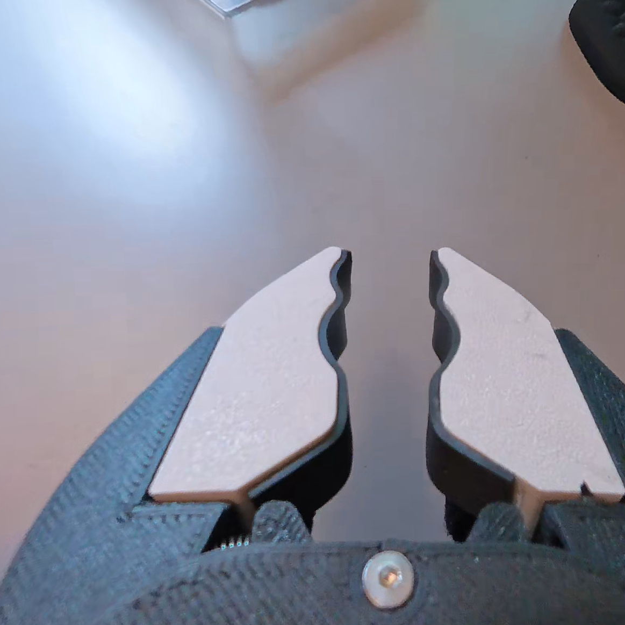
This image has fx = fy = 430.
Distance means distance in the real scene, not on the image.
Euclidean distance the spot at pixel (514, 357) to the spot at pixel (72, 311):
18.2 cm
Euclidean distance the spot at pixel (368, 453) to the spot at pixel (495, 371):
10.6 cm
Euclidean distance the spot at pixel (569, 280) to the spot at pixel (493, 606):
19.4 cm
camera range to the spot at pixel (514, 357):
8.1 cm
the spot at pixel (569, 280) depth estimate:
19.9 cm
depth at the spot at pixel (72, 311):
20.1 cm
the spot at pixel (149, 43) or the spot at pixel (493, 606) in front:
The spot at pixel (493, 606)
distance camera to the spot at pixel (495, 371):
7.9 cm
